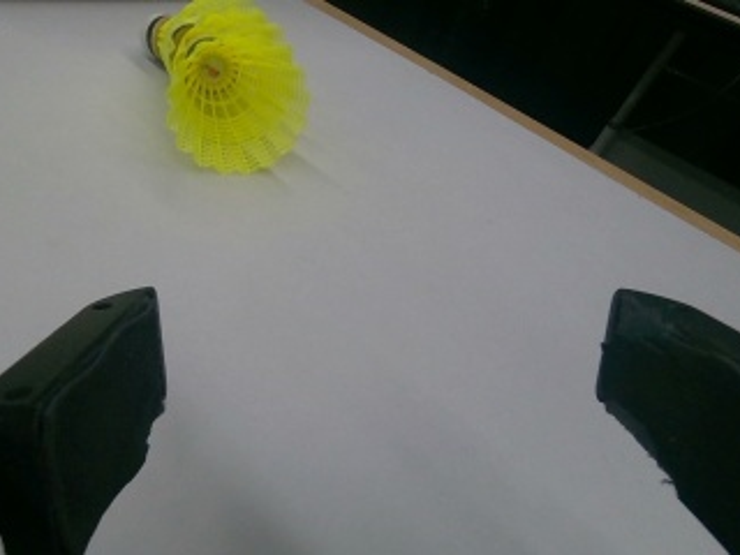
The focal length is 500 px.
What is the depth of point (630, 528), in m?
0.16
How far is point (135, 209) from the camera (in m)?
0.20
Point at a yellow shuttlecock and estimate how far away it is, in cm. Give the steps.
Pixel: (237, 93)
Edge pixels: (169, 101), (296, 66)
Size in pixels = sqrt((296 - 169)^2 + (101 - 66)^2) = 132 px
True size ≈ 6.0 cm
Depth = focal length * true size / size in pixels = 500 * 6.0 / 132 = 22.7 cm
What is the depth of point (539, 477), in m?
0.16
